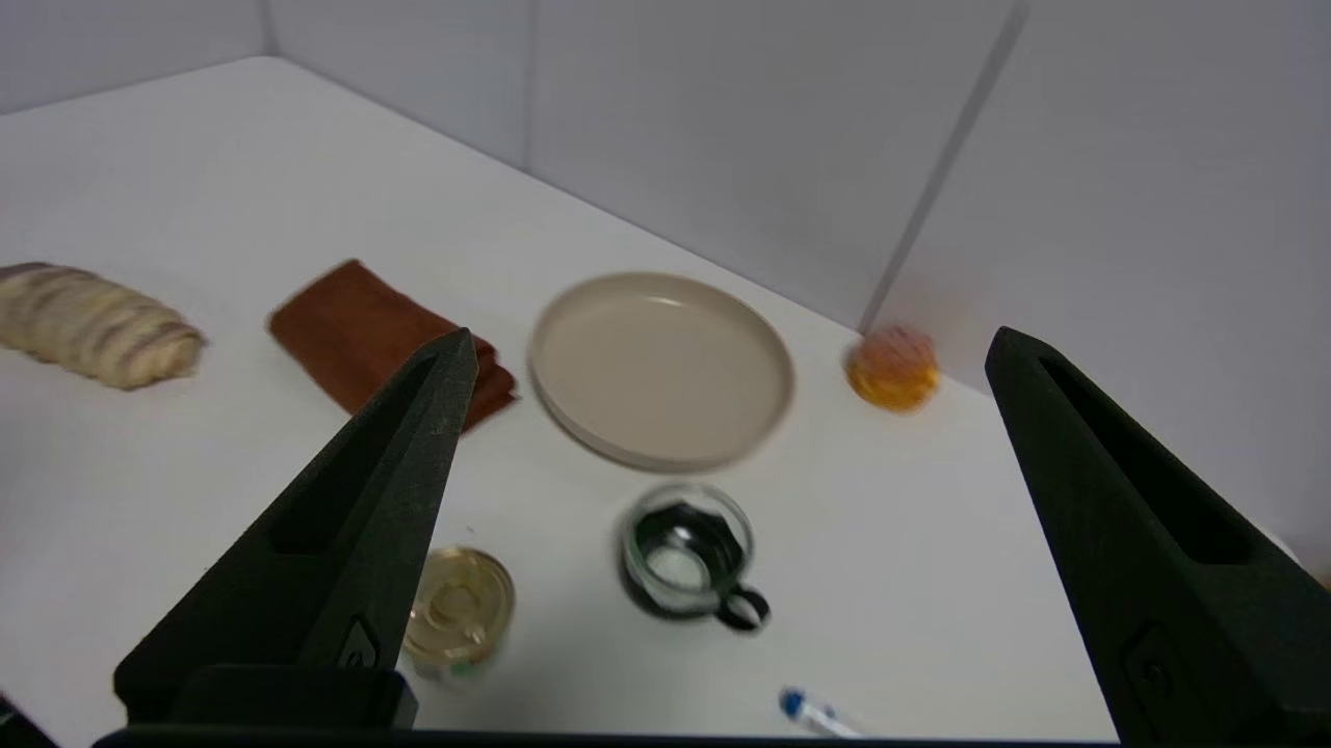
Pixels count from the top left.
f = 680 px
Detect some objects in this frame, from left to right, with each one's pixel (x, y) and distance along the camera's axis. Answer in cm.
bread loaf: [77, 320], 42.8 cm
brown cloth: [350, 331], 48.0 cm
gold tin can: [462, 610], 35.5 cm
beige plate: [650, 371], 55.7 cm
glass cup: [686, 549], 43.8 cm
white blue marker: [819, 718], 37.4 cm

